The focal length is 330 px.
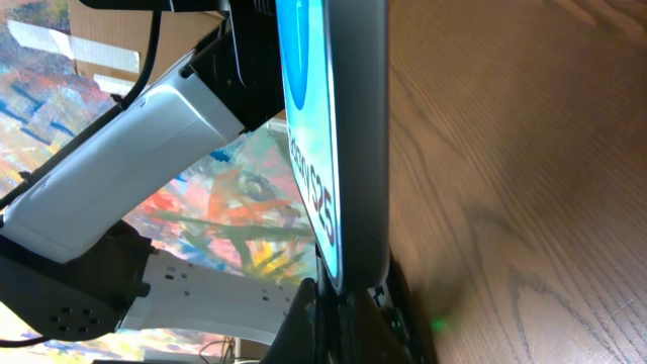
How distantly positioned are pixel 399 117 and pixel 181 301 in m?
0.45

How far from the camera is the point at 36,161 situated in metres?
0.84

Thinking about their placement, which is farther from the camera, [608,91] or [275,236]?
[275,236]

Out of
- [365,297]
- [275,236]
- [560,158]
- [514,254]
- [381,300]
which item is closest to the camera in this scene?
[365,297]

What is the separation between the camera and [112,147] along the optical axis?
21.8cm

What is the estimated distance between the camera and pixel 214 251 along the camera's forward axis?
120.8cm

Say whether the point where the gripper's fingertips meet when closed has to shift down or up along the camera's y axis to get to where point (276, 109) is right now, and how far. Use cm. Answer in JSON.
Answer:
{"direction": "up", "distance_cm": 8.3}

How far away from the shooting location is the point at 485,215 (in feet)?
1.25

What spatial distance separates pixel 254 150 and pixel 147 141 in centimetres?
71.7

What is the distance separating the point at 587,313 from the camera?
269 millimetres

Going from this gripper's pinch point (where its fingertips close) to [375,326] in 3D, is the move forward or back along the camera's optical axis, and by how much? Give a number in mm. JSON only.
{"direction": "back", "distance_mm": 28}

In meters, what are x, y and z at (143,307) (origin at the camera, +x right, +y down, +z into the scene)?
(-0.158, 0.114, 0.290)

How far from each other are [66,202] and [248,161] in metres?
0.73

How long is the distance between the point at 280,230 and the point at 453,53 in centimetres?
85.6

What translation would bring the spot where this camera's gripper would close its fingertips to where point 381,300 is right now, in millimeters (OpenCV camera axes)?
(92, 145, 395)

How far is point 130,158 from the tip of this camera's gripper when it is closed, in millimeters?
190

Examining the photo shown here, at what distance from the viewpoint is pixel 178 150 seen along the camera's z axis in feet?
0.75

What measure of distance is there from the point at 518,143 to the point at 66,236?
42.9cm

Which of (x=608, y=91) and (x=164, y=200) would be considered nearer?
(x=608, y=91)

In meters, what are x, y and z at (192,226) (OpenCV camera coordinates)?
(-0.431, 0.158, 1.104)

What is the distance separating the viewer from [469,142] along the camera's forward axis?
0.42 m

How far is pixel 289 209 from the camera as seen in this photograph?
43.91 inches

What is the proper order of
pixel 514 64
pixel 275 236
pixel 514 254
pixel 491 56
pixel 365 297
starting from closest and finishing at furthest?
pixel 365 297, pixel 514 254, pixel 514 64, pixel 491 56, pixel 275 236

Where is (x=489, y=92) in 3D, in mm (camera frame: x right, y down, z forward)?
(210, -109, 405)

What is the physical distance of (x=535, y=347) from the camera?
0.993ft

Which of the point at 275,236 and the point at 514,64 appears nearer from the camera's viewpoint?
the point at 514,64

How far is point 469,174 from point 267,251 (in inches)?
37.89
